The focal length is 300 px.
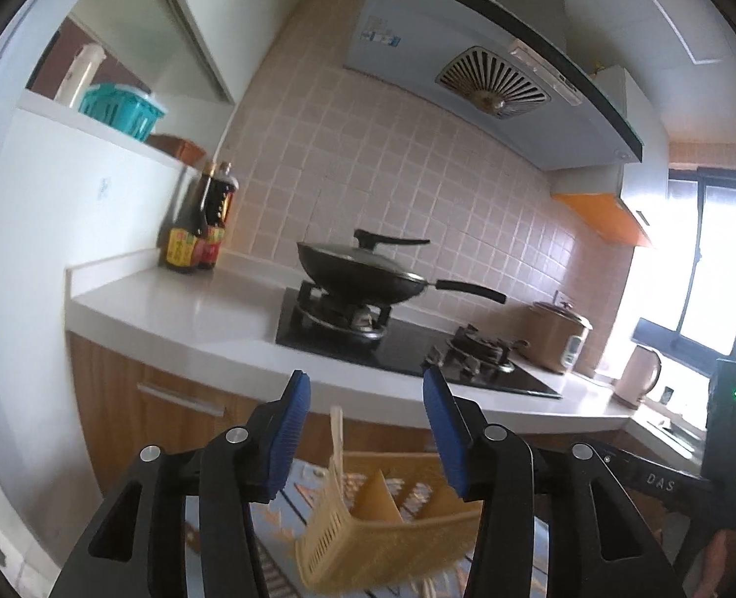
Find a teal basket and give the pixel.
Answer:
(122, 109)

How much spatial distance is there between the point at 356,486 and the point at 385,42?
979mm

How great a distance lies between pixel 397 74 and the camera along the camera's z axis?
79.4 centimetres

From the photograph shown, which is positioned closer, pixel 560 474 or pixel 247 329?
pixel 560 474

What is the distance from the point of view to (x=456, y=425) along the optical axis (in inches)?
3.29

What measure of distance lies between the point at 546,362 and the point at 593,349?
49.4cm

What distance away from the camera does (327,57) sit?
779 millimetres

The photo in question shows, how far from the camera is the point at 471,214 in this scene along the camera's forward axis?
1.026m

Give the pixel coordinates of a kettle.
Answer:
(638, 372)

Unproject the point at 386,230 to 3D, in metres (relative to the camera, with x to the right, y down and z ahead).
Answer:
(0.061, -0.224, 0.974)

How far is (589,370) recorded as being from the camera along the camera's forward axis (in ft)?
3.884

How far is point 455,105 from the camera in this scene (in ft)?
2.877

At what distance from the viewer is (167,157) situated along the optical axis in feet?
1.611

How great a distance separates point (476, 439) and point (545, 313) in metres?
1.158

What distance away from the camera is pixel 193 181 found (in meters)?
0.661

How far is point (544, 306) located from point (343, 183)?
86.9cm

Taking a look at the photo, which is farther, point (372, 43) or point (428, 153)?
point (428, 153)

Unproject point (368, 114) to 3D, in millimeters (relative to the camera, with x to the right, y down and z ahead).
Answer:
(0, -607, 863)

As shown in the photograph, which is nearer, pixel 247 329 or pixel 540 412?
pixel 247 329
